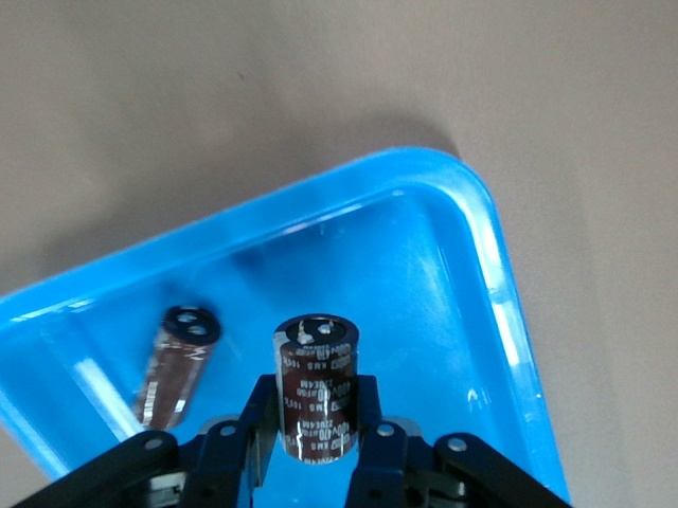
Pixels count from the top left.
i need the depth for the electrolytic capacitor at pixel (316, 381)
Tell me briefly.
Maybe 137 mm.
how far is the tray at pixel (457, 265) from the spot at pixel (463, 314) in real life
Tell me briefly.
About 31 mm, straight-line.
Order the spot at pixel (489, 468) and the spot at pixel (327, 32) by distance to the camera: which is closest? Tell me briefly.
The spot at pixel (489, 468), by the look of it.
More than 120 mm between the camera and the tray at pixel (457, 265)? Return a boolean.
True
